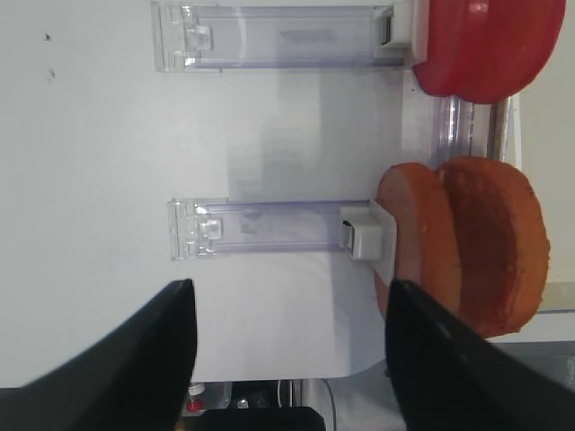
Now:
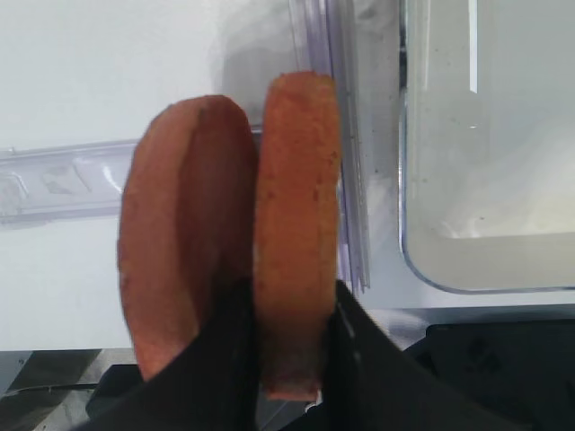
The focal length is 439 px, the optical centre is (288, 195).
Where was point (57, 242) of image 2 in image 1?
[228, 273]
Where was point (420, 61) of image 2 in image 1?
hidden
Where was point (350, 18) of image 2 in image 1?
[462, 140]
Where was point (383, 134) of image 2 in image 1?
hidden
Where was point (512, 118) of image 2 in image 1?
[542, 204]
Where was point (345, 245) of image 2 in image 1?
hidden
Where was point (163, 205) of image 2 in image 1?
[441, 198]
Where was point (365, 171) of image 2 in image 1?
hidden
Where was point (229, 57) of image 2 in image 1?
[390, 153]
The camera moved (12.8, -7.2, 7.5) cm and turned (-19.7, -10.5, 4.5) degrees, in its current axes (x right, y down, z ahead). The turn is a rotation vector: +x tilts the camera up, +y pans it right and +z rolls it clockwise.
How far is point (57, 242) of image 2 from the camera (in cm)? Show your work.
Same point in image 1: (228, 273)
Lens distortion: small
Without the rotation = (228, 273) rotated by (19.7, 10.5, -4.5) degrees = (310, 122)
Parallax in x = 310 - 57 = 253 px
Pixels from centre = 310 - 288 = 22 px
Depth = (focal length * move right - pixels from centre * move ahead) / parallax = (439 * 12.8 - 22 * 7.5) / 253 = (5619.2 - 165) / 253 = 5454.2 / 253 = 21.6 cm
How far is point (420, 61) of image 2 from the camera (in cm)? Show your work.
Same point in image 1: hidden, so can't triangulate
Estimated depth ≈ 15.4 cm
